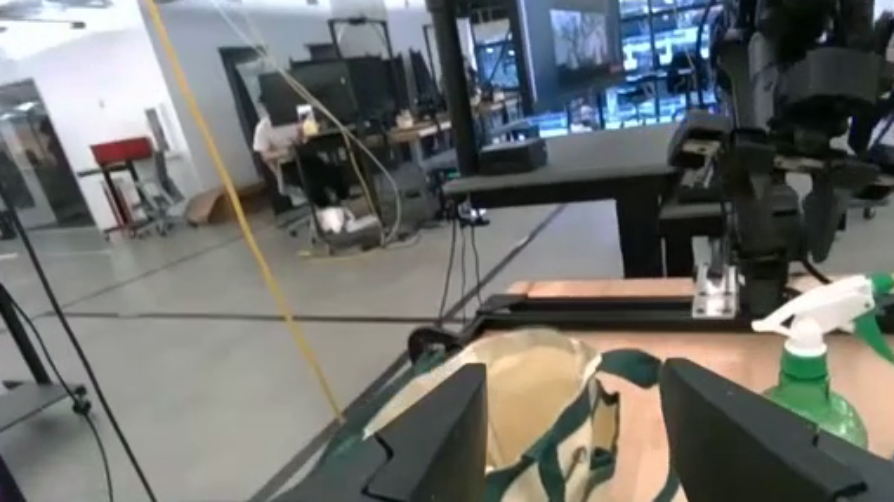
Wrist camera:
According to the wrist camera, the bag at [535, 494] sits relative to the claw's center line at 15.0 cm down.
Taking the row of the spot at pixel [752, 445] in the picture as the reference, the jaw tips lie above it.
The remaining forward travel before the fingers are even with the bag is 14.3 cm.
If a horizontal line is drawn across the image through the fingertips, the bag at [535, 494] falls below it.
